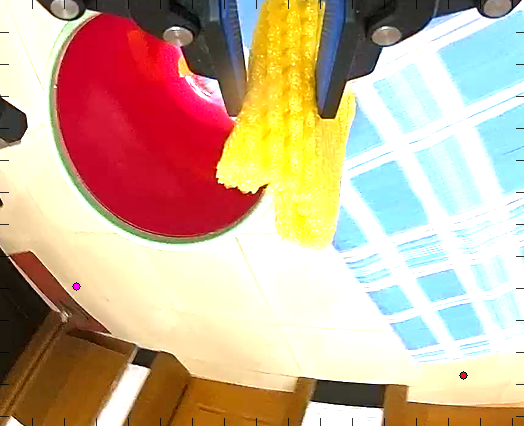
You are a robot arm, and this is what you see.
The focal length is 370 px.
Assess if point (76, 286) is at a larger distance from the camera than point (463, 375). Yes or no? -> Yes
